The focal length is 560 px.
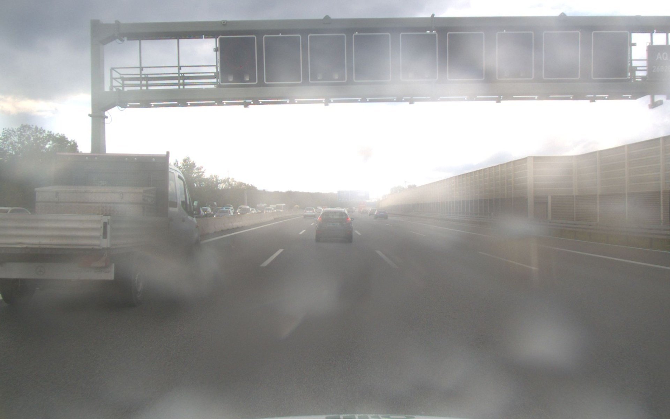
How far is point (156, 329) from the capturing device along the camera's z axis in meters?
6.99

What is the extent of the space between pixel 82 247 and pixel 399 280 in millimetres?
6903

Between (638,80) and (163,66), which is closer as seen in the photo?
(163,66)

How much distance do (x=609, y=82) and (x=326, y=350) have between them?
20.5m

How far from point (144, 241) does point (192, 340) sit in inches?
110

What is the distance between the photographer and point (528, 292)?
10.3 m

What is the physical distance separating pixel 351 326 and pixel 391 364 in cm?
180

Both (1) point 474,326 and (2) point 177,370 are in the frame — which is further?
(1) point 474,326

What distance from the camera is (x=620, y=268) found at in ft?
49.1

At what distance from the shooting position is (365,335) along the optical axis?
6759mm

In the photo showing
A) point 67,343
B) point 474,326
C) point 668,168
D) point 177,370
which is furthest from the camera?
point 668,168

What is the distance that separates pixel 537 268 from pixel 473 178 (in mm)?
49476

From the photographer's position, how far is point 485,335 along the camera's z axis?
270 inches

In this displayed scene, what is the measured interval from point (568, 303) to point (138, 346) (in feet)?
21.6

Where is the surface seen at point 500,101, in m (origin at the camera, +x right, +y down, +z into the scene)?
(6.73, -4.22, 23.76)

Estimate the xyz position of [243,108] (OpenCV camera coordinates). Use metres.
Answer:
(-3.84, -3.66, 22.25)

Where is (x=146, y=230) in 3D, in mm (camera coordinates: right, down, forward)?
(-3039, 365, 8842)

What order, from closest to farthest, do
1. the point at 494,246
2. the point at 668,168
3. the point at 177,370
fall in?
1. the point at 177,370
2. the point at 494,246
3. the point at 668,168

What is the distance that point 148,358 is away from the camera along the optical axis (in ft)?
18.6

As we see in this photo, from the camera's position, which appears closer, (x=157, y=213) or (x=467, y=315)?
(x=467, y=315)

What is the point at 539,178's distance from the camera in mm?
45244

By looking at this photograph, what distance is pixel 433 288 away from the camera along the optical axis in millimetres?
10761

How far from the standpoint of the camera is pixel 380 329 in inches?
279
